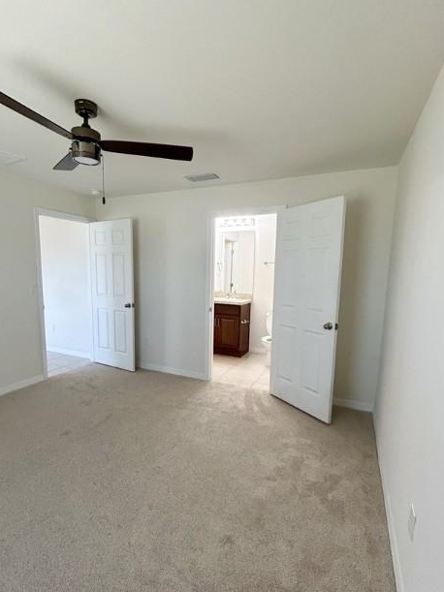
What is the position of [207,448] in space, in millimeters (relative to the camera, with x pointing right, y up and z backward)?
(-125, -1263, -2418)

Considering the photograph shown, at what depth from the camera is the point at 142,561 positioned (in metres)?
1.43

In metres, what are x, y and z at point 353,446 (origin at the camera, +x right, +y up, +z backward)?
(1.10, -1.28, -2.54)

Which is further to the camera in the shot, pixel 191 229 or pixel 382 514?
pixel 191 229

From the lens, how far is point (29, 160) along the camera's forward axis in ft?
9.68

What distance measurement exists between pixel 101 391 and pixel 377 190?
12.1ft

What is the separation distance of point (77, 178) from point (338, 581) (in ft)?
13.4

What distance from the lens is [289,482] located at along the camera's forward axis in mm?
2052

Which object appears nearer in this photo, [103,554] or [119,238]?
[103,554]

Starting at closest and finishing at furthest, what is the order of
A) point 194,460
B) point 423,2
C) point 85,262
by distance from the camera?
1. point 423,2
2. point 194,460
3. point 85,262

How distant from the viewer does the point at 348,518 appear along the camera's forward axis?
1.77 meters

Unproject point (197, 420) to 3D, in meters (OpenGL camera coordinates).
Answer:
(-0.25, -1.22, -2.86)

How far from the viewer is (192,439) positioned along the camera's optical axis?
2.54 meters

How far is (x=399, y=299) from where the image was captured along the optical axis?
7.24 ft

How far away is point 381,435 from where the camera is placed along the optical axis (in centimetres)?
240

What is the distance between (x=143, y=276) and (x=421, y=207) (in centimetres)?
334

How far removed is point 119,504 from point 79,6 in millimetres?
2522

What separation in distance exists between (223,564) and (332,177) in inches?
132

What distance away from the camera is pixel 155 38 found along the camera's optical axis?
142cm

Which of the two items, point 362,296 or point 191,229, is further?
point 191,229

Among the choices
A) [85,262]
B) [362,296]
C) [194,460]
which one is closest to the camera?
[194,460]

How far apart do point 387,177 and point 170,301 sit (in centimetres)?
282

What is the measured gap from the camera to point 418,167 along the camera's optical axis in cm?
202
